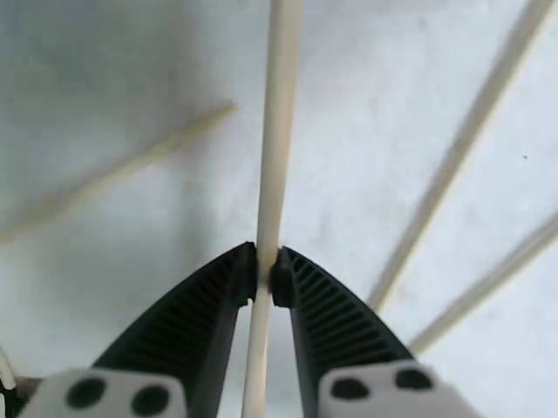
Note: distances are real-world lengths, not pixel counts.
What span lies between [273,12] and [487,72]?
0.076 m

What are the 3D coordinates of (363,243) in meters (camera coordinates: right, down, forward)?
(0.033, 0.015, 0.170)

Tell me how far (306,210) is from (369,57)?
0.204ft

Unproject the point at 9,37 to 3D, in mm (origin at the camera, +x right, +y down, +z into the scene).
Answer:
(-90, -56, 127)

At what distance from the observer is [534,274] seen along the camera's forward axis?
179 millimetres

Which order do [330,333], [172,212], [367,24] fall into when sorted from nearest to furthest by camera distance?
[330,333], [367,24], [172,212]

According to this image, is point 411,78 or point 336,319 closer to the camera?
point 336,319

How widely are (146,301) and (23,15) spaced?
122 millimetres

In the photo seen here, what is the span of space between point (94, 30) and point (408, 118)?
4.32 inches

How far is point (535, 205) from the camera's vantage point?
0.161m

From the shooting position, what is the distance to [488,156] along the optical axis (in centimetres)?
15.1

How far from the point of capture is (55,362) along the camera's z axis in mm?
202

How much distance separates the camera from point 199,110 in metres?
0.140

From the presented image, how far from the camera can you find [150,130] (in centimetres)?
14.3

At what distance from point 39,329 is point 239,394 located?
0.346 feet

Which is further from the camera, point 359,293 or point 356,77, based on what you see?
point 359,293

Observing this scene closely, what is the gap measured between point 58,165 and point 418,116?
13.5cm

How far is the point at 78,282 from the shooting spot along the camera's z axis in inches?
6.97

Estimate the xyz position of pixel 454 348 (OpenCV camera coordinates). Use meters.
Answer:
(0.086, 0.071, 0.201)

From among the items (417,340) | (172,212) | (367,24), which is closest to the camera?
(367,24)

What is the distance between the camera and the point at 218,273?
11.8 centimetres

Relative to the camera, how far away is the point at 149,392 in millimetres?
73

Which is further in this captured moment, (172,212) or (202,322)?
(172,212)
